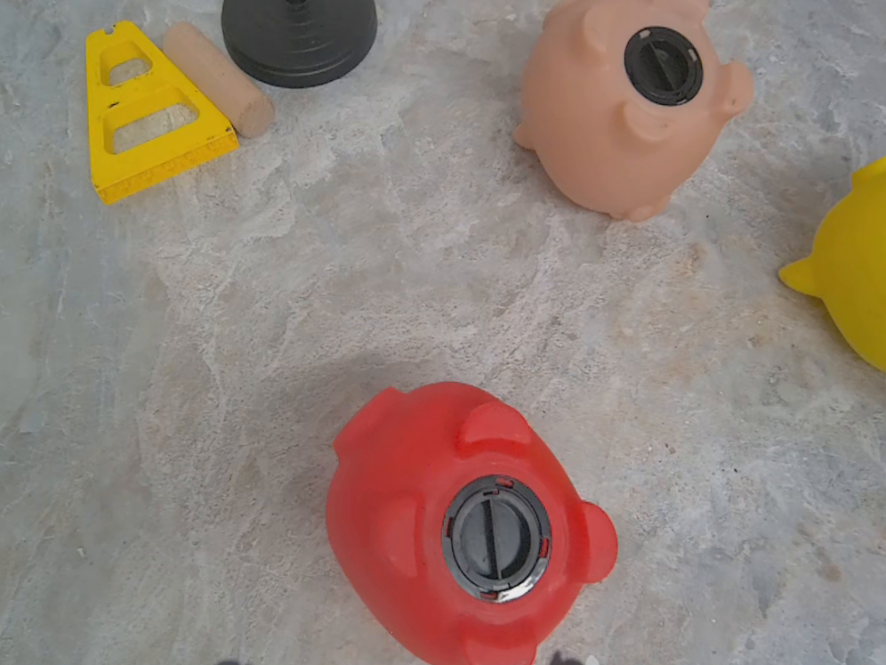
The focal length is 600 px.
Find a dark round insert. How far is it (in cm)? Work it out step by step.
Pixel: (666, 70)
Endpoints: (633, 36), (694, 97)
Apparent size = sqrt((694 - 633)**2 + (97 - 36)**2) = 86 px
Physical size ~ 4.4 cm
Depth = focal length * physical size / apparent size = 600 * 4.4 / 86 = 30.7 cm
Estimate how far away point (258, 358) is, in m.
0.348
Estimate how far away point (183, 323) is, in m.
0.355
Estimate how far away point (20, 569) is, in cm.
30.8
